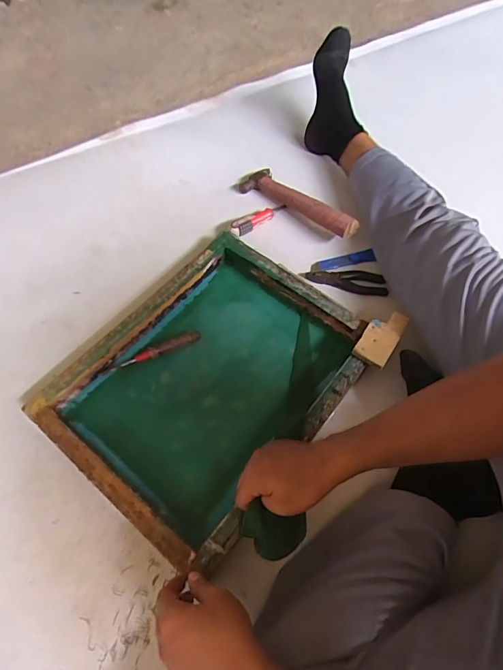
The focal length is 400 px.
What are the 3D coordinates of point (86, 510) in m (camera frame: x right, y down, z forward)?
(-0.224, 0.237, 0.540)

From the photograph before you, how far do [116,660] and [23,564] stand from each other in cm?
16.1

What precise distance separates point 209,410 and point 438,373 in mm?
339

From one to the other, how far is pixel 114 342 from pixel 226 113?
60.7 cm

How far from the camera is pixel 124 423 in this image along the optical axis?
23.42 inches

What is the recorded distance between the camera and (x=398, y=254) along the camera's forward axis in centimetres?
69.0

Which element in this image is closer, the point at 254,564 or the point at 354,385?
the point at 254,564

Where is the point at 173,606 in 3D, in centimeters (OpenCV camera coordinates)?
(-7.7, 27.0, 39.6)

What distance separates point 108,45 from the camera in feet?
3.567

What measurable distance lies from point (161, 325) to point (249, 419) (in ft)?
0.726

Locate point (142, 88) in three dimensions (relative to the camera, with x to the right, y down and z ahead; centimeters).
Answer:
(-28.0, -63.2, 102.4)

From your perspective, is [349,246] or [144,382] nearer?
[144,382]

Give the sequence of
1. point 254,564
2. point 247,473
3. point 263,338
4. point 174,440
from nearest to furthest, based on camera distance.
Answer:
point 247,473 → point 254,564 → point 174,440 → point 263,338

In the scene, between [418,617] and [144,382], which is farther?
[144,382]

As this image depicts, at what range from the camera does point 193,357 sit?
2.104ft

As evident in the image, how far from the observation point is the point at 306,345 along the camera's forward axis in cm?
66.9

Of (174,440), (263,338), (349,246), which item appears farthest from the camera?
(349,246)

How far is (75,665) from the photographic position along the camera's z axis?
1.501 feet

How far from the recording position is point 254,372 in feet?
2.079

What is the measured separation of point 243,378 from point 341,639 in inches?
13.52

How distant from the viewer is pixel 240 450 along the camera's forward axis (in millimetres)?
576

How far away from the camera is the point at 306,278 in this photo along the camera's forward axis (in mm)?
720

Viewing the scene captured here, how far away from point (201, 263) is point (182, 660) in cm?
53.4
